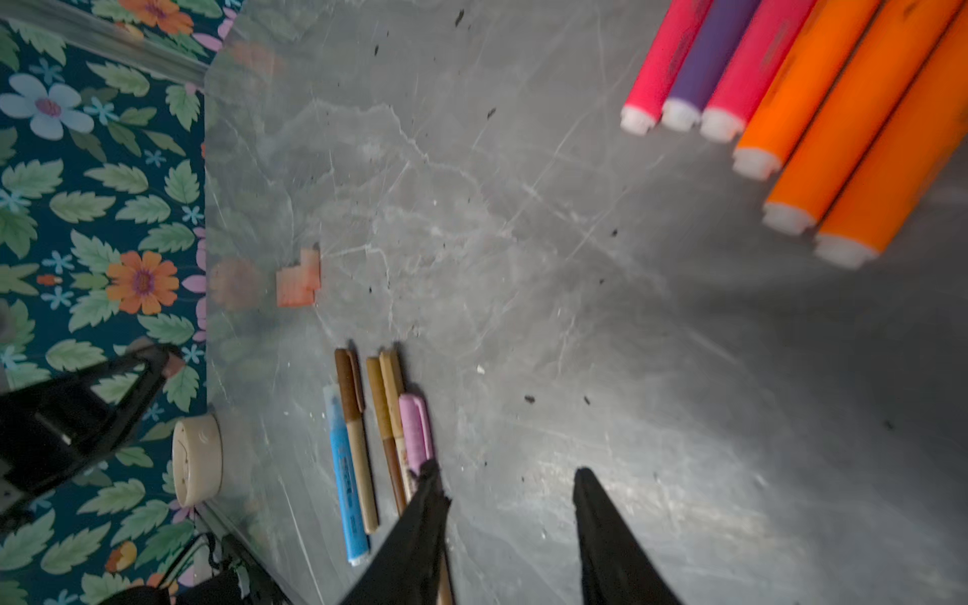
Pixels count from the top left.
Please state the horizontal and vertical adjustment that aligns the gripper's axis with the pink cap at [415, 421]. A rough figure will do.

Move the gripper 6 cm left and 9 cm down.

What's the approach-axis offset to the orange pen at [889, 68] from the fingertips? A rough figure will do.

Something like 5 cm.

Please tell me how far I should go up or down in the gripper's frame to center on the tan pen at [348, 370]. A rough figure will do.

In the gripper's own frame, the vertical correction needed to align with the tan pen at [348, 370] is 9 cm down.

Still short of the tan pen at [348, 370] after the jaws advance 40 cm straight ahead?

no

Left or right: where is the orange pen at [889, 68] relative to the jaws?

Right for the orange pen at [889, 68].

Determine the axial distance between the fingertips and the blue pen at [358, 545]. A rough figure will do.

About 9 cm.

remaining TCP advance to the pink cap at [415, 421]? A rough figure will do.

The pink cap at [415, 421] is 11 cm ahead.

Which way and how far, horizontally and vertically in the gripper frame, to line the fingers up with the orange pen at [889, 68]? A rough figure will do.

Go 11 cm right and 10 cm up.

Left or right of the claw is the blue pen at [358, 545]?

I'd say left.

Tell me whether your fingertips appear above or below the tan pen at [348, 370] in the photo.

In the photo, the fingertips are below the tan pen at [348, 370].

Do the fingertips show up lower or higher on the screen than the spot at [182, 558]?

The fingertips are higher in the image.

